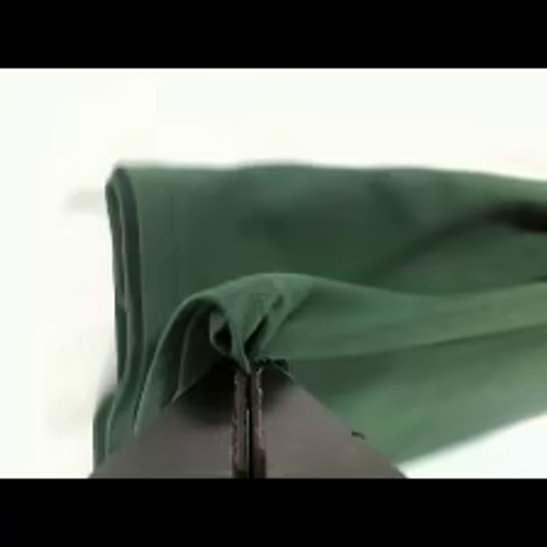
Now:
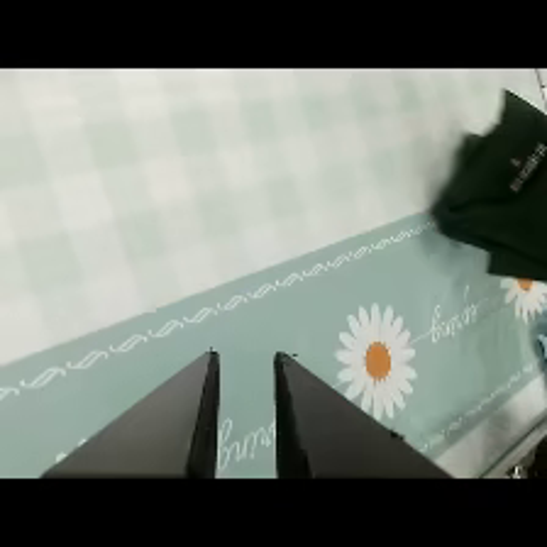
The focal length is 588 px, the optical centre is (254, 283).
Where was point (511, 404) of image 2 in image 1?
out of view
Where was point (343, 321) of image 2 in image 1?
out of view
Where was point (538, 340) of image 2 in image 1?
out of view
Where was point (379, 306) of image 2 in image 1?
out of view
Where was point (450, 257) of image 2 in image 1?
out of view
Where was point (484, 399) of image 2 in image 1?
out of view
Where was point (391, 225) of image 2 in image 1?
out of view
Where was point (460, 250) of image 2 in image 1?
out of view
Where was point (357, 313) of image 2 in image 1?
out of view
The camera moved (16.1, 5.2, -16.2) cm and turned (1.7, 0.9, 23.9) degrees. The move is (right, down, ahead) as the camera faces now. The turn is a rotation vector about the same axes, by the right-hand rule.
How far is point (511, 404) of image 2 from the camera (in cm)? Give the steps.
Match in image 1: out of view, so can't triangulate
Estimated depth: about 73.4 cm
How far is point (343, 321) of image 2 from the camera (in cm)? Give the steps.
Match in image 1: out of view, so can't triangulate
Estimated depth: about 58.8 cm
